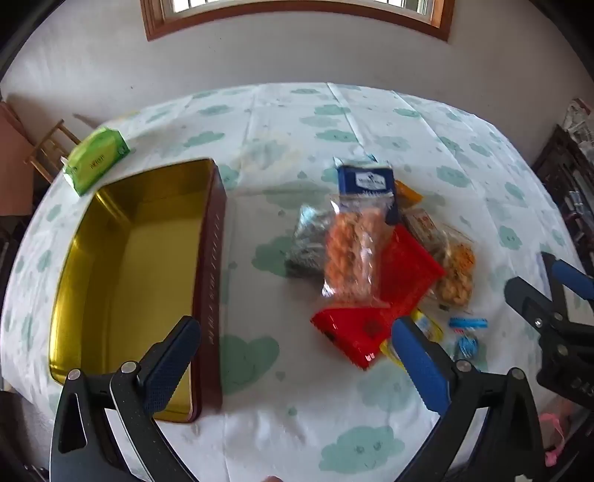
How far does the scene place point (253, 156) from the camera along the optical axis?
28.3 cm

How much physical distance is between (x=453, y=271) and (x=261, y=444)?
0.731ft

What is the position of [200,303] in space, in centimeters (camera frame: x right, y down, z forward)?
(-6.4, 3.4, 14.1)

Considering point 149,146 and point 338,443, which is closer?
point 338,443

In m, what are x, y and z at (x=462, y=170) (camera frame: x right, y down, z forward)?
(0.275, -0.136, 0.287)

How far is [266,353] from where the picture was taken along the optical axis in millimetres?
165

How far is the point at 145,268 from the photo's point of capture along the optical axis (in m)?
0.202

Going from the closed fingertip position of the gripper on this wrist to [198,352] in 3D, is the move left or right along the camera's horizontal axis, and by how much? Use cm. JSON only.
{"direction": "left", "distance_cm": 6.1}

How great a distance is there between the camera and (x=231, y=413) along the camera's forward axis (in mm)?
139

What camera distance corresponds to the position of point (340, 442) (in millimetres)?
127

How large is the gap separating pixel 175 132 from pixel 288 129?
0.211m

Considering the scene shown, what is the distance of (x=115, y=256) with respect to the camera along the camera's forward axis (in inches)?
8.19

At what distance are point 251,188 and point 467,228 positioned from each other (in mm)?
271

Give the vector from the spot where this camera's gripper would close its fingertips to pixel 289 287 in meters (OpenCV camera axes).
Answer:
(-0.006, -0.005, 0.063)

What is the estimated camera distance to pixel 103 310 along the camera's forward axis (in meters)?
0.176

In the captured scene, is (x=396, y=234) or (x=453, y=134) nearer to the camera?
(x=396, y=234)

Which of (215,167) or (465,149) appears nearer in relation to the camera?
(215,167)

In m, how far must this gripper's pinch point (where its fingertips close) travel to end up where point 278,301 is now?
0.058

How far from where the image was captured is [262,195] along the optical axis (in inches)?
9.68

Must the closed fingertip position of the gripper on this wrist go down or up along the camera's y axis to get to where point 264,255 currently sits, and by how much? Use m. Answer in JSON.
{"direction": "up", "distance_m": 0.032}

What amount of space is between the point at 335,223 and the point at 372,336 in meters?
0.092

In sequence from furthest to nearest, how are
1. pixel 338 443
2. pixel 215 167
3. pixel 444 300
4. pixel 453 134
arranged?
pixel 453 134, pixel 215 167, pixel 444 300, pixel 338 443

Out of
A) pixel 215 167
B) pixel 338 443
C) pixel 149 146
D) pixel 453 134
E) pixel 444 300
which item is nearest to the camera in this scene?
pixel 338 443

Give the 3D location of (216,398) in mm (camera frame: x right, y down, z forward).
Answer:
(-60, 112, 141)

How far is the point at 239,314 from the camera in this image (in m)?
0.181

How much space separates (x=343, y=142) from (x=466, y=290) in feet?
0.833

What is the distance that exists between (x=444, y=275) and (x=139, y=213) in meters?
0.347
